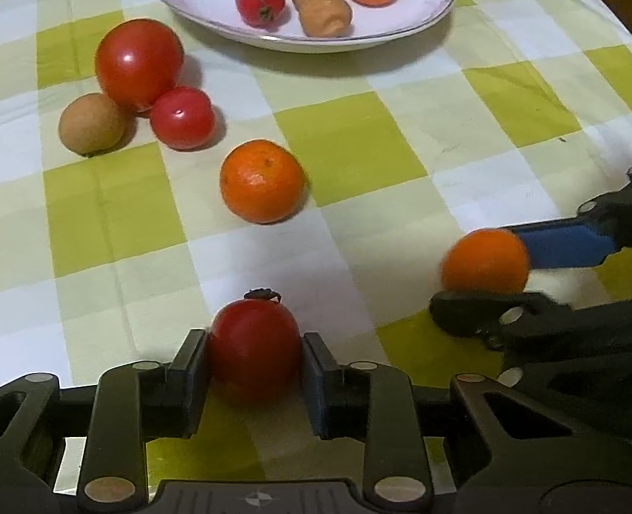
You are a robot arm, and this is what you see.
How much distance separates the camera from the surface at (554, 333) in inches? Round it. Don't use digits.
five inches
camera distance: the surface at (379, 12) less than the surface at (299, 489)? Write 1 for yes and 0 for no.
0
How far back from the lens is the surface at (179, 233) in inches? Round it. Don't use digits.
eight inches
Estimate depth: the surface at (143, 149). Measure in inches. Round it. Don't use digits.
eight inches
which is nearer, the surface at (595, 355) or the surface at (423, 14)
the surface at (595, 355)
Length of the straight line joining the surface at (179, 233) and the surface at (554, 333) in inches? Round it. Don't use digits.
six inches
